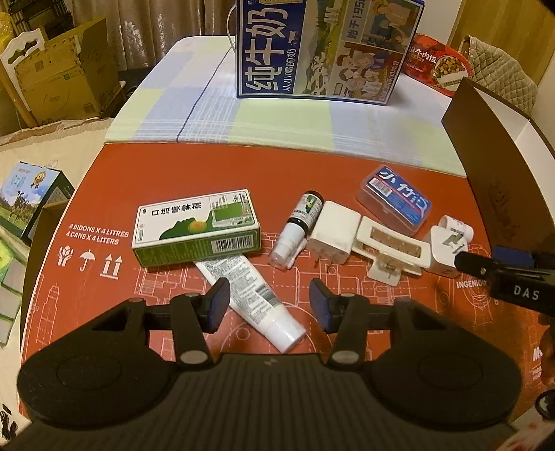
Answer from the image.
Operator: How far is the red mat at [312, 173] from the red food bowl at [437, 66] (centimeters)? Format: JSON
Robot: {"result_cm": 51.6}
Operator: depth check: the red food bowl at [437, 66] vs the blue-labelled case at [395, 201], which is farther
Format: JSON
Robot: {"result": "red food bowl"}
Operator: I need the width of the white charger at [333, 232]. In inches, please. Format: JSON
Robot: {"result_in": 1.6}
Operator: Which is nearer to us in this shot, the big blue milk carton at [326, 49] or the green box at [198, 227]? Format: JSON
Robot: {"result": "green box"}
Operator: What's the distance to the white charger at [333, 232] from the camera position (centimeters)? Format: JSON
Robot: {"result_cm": 24.0}
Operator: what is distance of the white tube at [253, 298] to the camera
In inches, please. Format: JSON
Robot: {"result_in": 8.1}
